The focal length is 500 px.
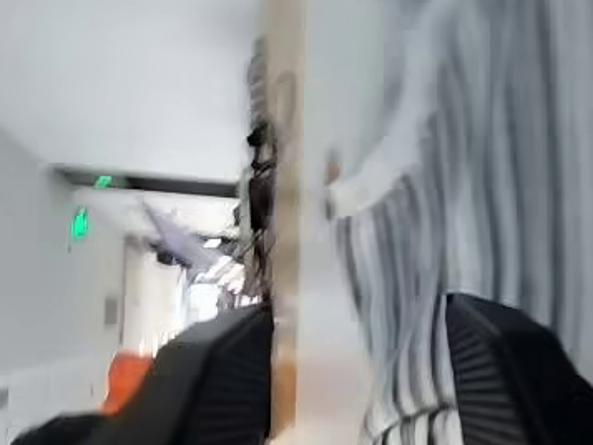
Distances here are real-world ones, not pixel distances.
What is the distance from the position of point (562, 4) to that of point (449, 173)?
0.154ft

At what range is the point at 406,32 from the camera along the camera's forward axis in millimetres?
190

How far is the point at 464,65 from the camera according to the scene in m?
0.152

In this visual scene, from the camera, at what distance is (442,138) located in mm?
153

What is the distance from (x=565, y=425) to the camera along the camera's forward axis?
56 millimetres

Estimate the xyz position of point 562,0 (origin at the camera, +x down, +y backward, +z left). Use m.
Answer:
(-0.051, -0.123, -0.062)

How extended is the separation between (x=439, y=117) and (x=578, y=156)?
0.054 metres

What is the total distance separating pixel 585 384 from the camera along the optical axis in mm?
62

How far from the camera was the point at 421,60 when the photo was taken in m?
0.175

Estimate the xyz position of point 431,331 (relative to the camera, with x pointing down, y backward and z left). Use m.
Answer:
(0.032, -0.144, -0.040)

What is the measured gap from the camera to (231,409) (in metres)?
0.073

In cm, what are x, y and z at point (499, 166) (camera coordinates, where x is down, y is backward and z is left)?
(-1.4, -13.0, -5.2)

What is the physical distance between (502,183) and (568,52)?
0.032 meters

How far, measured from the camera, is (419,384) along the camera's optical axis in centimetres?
14.9

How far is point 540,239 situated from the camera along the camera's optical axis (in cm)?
11.4

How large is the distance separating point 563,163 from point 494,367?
6.5 centimetres
